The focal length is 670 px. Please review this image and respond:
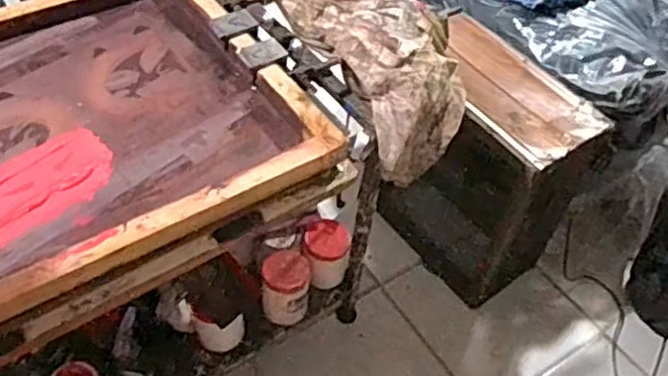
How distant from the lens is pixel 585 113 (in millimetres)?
1444

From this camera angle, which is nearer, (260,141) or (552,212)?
(260,141)

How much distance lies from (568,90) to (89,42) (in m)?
1.012

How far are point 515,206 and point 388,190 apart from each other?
0.482 meters

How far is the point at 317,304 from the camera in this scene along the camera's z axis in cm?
161.2

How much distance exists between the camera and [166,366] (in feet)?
4.784

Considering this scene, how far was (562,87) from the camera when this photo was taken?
1.508 meters

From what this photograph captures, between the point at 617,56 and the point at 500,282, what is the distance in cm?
60.5

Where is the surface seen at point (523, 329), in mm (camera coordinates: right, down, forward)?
(508, 383, 1882)

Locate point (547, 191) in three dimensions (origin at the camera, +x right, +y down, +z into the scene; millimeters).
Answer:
(486, 6, 1582)

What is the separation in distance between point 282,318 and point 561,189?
0.700 m

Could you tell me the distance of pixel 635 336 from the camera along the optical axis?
1.776 metres

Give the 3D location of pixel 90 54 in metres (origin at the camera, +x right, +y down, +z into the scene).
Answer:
(-0.438, -0.239, 1.169)

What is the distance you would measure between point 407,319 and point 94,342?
0.821 meters

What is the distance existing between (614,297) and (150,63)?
1.371 meters

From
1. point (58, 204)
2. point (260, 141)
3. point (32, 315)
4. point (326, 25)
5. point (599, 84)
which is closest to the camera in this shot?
point (32, 315)

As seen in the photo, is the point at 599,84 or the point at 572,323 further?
the point at 572,323

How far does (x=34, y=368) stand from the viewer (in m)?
1.404

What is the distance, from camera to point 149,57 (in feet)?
3.850

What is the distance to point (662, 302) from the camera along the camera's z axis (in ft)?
5.496

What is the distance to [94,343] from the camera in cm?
141.2

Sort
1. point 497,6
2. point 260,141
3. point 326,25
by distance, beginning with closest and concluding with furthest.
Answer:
1. point 260,141
2. point 326,25
3. point 497,6

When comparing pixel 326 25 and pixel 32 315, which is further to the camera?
pixel 326 25
